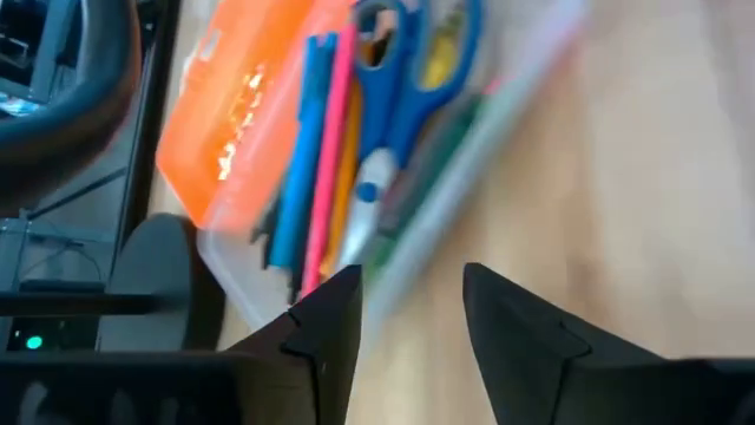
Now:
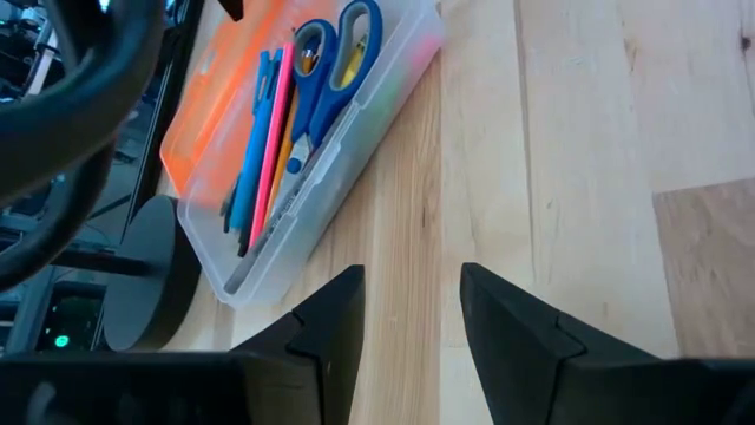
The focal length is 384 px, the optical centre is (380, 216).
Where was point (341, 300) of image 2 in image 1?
on the gripper
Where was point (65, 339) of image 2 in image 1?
[38, 340]
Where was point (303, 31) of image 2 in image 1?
[361, 8]
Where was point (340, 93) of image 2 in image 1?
[429, 96]
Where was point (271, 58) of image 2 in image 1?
[320, 45]
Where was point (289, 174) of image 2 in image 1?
[362, 202]
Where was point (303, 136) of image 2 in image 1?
[378, 151]
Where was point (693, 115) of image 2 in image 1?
out of view
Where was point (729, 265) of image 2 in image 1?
out of view
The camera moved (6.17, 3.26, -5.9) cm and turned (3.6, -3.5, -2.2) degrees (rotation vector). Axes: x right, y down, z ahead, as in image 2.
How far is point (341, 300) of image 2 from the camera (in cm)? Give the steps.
Same point in image 1: it moves with the camera, so can't triangulate
Depth ≈ 8.0 cm
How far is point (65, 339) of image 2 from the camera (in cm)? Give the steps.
Same point in image 1: (38, 340)
Lens distortion: small
Without the rotation = (38, 340) rotated by (-3.6, 3.5, 2.2) degrees = (67, 348)
Shift in y = 348 − 339 = 9 px, too small to triangulate
Depth ≈ 220.3 cm
